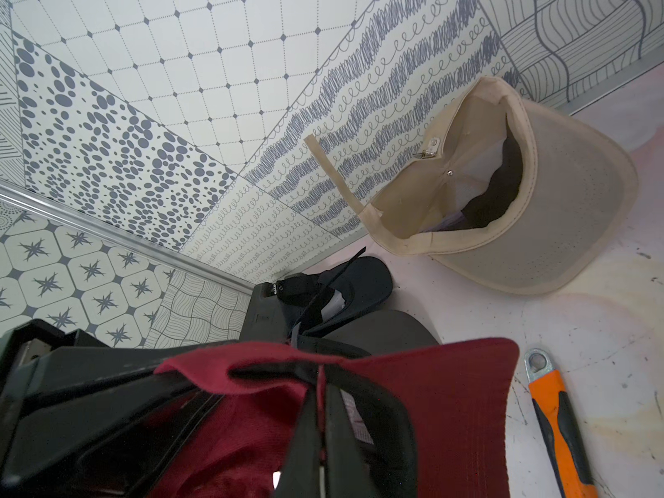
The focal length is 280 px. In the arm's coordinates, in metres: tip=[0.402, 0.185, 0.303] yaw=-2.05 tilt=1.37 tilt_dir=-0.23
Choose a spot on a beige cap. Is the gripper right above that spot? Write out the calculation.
Beige cap: at (536, 246)
Going straight down, the gripper lands at: (583, 485)
Error right in the picture ~ 0.066 m (measured parallel to the ground, though from here the point appears left of the landing spot)
Error up in the picture ~ 0.181 m
Picture right, in the arm's axes = (cos(yaw), sin(yaw)) = (cos(-2.05), sin(-2.05)) = (-0.461, -0.887)
Picture up, in the arm's axes = (-sin(yaw), cos(yaw)) = (0.887, -0.461)
Move = error right * picture right + error up * picture up = 0.066 * (-0.461, -0.887) + 0.181 * (0.887, -0.461) = (0.130, -0.142) m
New position = tip + move = (0.402, 0.185) + (0.130, -0.142) = (0.532, 0.043) m
Distance to move = sqrt(0.130**2 + (-0.142)**2) = 0.193 m
Lined up (within 0.02 m)? 0.193 >= 0.02, so no
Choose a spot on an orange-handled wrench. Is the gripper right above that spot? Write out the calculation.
Orange-handled wrench: at (547, 388)
Going straight down, the gripper lands at: (583, 485)
Error right in the picture ~ 0.009 m (measured parallel to the ground, though from here the point appears left of the landing spot)
Error up in the picture ~ 0.065 m
Picture right, in the arm's axes = (cos(yaw), sin(yaw)) = (cos(-2.05), sin(-2.05)) = (-0.461, -0.887)
Picture up, in the arm's axes = (-sin(yaw), cos(yaw)) = (0.887, -0.461)
Move = error right * picture right + error up * picture up = 0.009 * (-0.461, -0.887) + 0.065 * (0.887, -0.461) = (0.054, -0.038) m
New position = tip + move = (0.402, 0.185) + (0.054, -0.038) = (0.456, 0.147) m
Distance to move = sqrt(0.054**2 + (-0.038)**2) = 0.066 m
Lined up (within 0.02 m)? 0.066 >= 0.02, so no
